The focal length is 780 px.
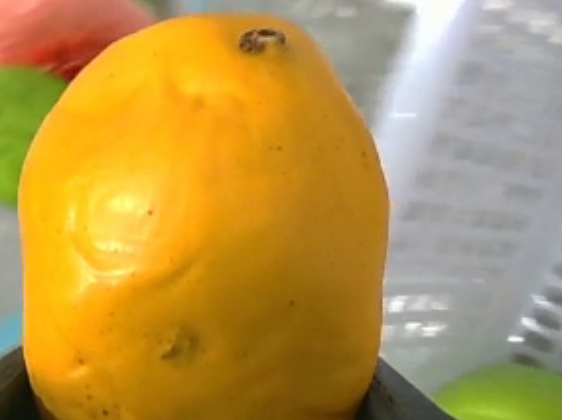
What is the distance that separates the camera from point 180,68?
0.352 ft

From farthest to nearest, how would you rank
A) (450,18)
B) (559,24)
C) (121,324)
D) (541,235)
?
1. (541,235)
2. (559,24)
3. (450,18)
4. (121,324)

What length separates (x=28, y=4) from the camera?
0.364 meters

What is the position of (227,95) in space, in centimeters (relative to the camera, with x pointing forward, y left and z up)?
(10.4, 0.7, 1.5)

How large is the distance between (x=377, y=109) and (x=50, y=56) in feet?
0.519

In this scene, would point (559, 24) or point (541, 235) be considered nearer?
point (559, 24)

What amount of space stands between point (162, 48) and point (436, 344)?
0.194m

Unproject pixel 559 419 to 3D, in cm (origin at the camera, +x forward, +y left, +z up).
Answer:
(23.8, -8.5, -6.4)

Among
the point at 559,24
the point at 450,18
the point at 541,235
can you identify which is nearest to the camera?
the point at 450,18

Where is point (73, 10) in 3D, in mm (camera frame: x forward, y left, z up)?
(364, 98, 93)

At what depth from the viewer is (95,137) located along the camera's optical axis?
0.346 feet

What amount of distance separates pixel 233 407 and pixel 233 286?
0.019 metres

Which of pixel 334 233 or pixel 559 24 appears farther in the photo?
pixel 559 24

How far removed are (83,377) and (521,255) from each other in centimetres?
21.9

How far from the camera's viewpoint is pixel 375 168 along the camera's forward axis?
0.383 feet

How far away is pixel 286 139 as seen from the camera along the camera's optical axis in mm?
104

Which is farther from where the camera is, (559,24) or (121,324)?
(559,24)

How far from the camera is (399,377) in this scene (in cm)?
12.4

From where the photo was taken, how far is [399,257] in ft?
0.766

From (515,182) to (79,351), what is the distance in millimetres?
195

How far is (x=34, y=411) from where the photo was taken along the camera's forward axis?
12.4 centimetres

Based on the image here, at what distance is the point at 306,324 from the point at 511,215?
184 millimetres

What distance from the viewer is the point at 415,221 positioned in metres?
0.231
